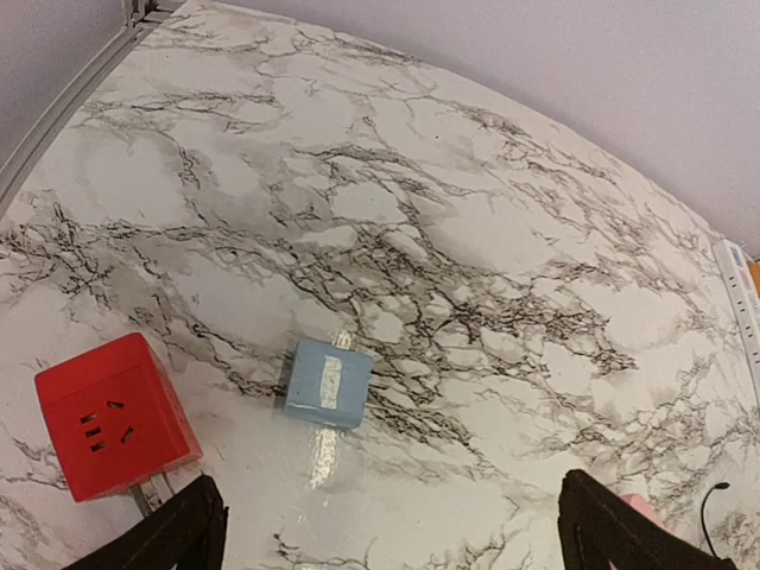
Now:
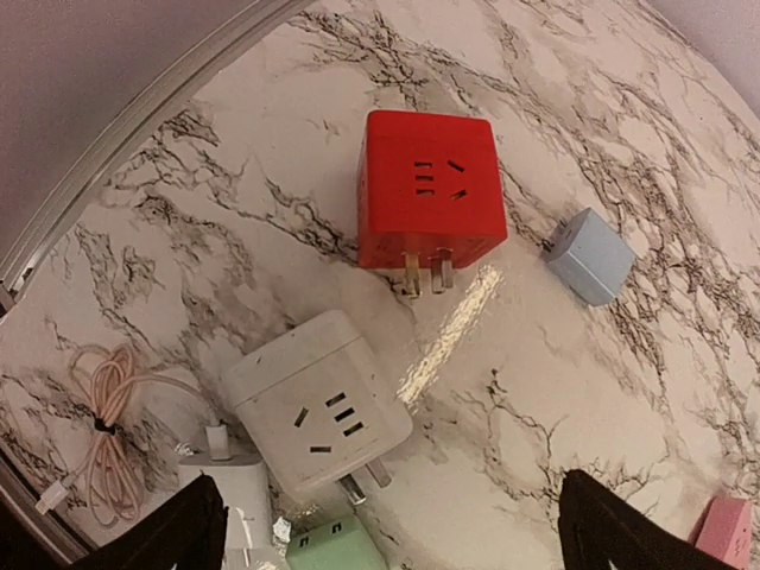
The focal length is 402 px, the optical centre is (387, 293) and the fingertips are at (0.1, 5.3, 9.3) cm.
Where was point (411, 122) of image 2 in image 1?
[68, 375]
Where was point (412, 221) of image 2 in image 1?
[100, 483]
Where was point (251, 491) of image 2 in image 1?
out of view
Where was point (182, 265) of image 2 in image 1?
out of view
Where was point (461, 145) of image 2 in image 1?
[114, 377]
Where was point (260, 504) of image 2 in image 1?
out of view
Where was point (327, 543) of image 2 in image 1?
out of view
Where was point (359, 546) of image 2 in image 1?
out of view
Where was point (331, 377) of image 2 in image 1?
out of view
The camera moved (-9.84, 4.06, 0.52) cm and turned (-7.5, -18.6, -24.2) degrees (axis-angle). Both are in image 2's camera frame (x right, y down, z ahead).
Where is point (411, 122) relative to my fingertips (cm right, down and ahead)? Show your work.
Match in image 1: (68, 375)
Lens distortion: too large to triangulate
Estimated depth ~ 16.5 cm
Right of the camera ~ 1.0 cm
Down from the camera ~ -7.4 cm
Offset = (right, down, depth) - fingertips = (1.0, -7.4, 16.5) - (0.1, 5.3, 9.3) = (0.9, -12.7, 7.2) cm
Is that point where the fingertips would close? no
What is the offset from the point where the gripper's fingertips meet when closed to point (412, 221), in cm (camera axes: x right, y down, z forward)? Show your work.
Match in image 1: (100, 483)
Lens distortion: too large to triangulate
Estimated depth ~ 15.6 cm
Right of the camera = (x - centre x) * depth / focal length = (412 - 387) * 15.6 / 402 = 1.0 cm
Down from the camera = (y - centre y) * depth / focal length = (221 - 293) * 15.6 / 402 = -2.8 cm
Offset = (right, down, depth) - fingertips = (1.0, -2.8, 15.6) - (0.1, 5.3, 9.3) = (0.9, -8.1, 6.3) cm
Is that point where the fingertips would close? no
